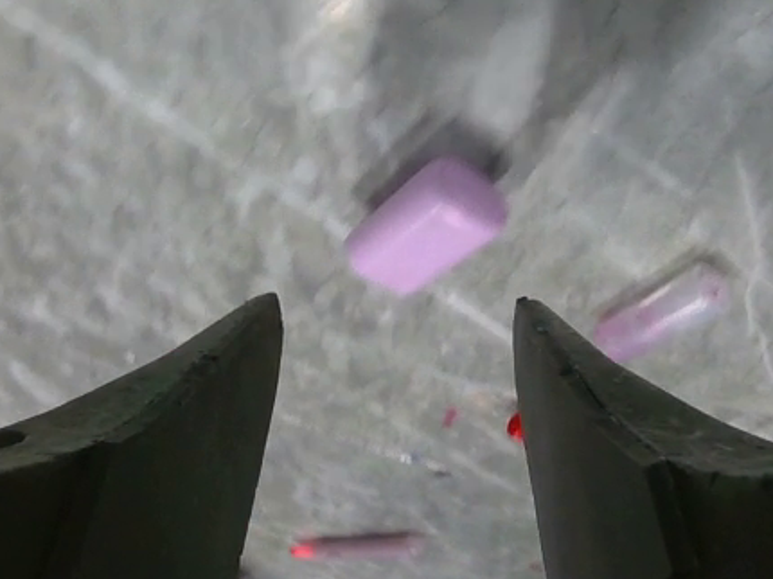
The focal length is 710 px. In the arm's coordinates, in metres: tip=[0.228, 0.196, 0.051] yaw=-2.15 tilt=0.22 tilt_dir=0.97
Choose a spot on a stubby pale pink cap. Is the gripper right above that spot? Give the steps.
Stubby pale pink cap: pixel (428, 223)
Where the gripper would land: (418, 238)
Error right in the picture ~ 0.002 m
Error up in the picture ~ 0.006 m
Picture right, in the arm's axes = (cos(yaw), sin(yaw)) = (cos(-2.15), sin(-2.15)) = (-0.547, -0.837)
Picture up, in the arm's axes = (-sin(yaw), cos(yaw)) = (0.837, -0.547)
Move = error right * picture right + error up * picture up = 0.002 * (-0.547, -0.837) + 0.006 * (0.837, -0.547) = (0.004, -0.005) m
Target = tip + move = (0.228, 0.196) + (0.004, -0.005) = (0.232, 0.191) m
Length of the move = sqrt(0.004**2 + (-0.005)**2) = 0.006 m
Lined up (within 0.02 m)? 0.006 < 0.02, so yes
